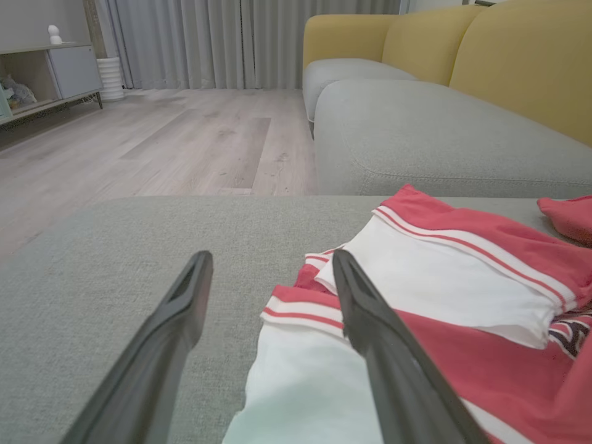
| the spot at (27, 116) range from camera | 2.21m. |
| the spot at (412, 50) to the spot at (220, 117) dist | 1.32m. |
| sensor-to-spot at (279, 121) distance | 2.17m. |
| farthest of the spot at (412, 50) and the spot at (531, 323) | The spot at (412, 50). |
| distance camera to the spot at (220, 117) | 2.24m. |
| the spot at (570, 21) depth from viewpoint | 0.84m. |
